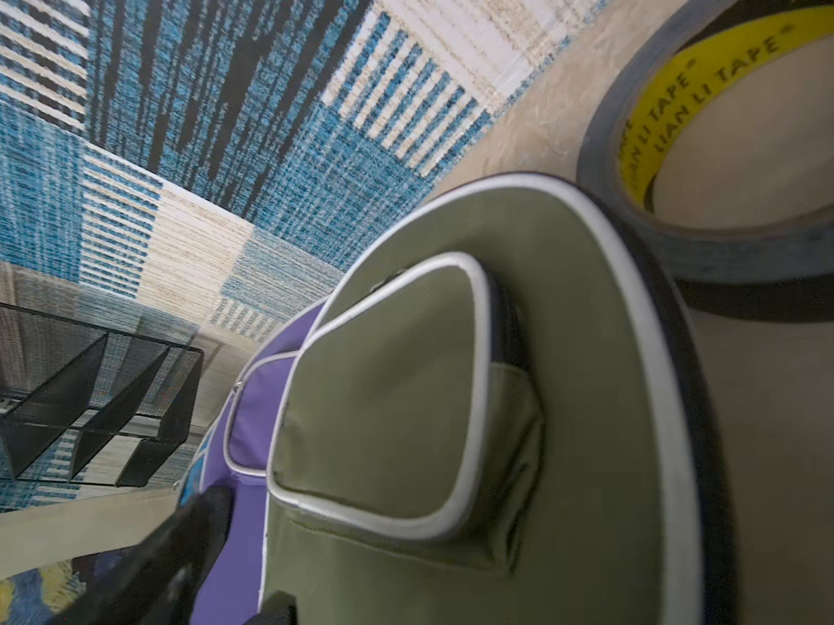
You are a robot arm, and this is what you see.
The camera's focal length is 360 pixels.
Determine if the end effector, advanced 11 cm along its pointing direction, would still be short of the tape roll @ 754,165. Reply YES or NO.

NO.

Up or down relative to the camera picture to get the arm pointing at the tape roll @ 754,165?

Up.

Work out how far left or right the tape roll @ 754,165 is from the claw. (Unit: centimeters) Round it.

Right by 13 cm.

